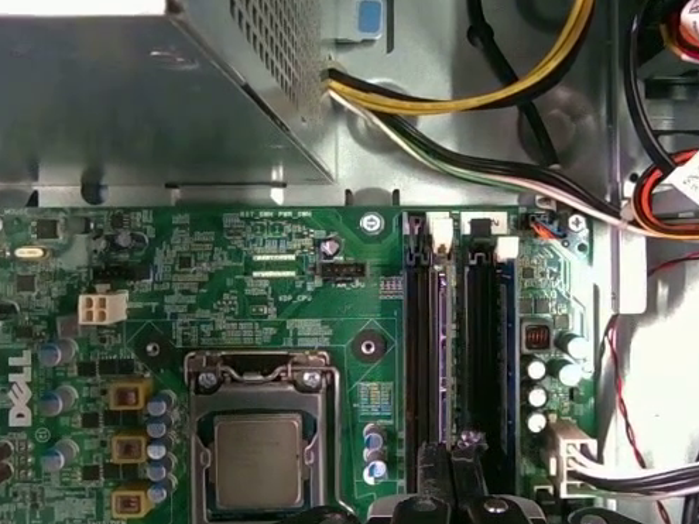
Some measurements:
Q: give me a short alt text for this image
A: a gripper reaching over the green motherboard of an opened dell computer.
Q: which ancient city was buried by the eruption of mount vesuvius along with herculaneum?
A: pompeii
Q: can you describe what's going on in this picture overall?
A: it's a look down into an open desktop computer, with a green dell circuit board filling much of the view and a metal box with a perforated side above it. bundles of coloured wires run along the top and right. a dark gripper is reaching in from the bottom edge, near the long upright slots.
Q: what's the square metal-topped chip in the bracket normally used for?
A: it's a processor, which runs the computer's programs and does its calculations.
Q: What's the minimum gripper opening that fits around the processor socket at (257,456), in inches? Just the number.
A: 1.2
